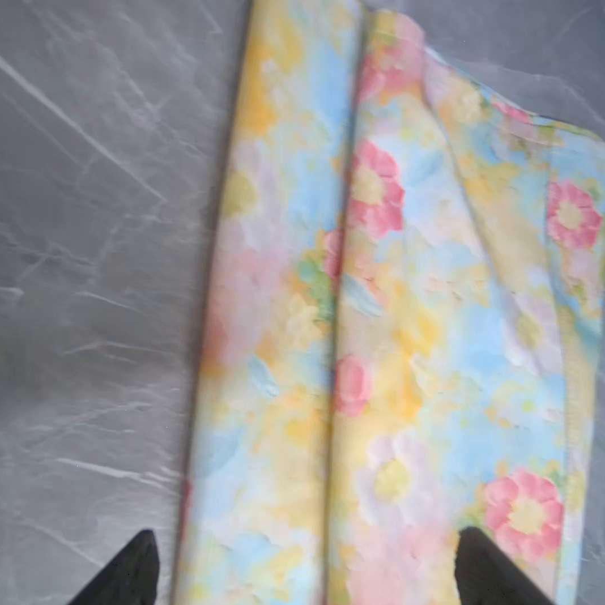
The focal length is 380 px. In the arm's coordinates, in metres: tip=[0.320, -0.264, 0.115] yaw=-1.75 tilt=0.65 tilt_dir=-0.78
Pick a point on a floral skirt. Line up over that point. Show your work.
Floral skirt: pixel (399, 353)
Where the gripper would land: (231, 464)
Gap right in the image ≈ 0.085 m
Gap up in the image ≈ 0.048 m
Image right, in the arm's axes = (cos(yaw), sin(yaw)) = (cos(-1.75), sin(-1.75)) = (-0.178, -0.984)
Image up, in the arm's axes = (-sin(yaw), cos(yaw)) = (0.984, -0.178)
Move = gap right × image right + gap up × image up = 0.085 × (-0.178, -0.984) + 0.048 × (0.984, -0.178) = (0.032, -0.092) m
New position = tip + move = (0.320, -0.264) + (0.032, -0.092) = (0.352, -0.356) m
Length of the move = √(0.032² + (-0.092)²) = 0.097 m
Lined up before the move (within 0.02 m)? 0.097 ≥ 0.02, so no
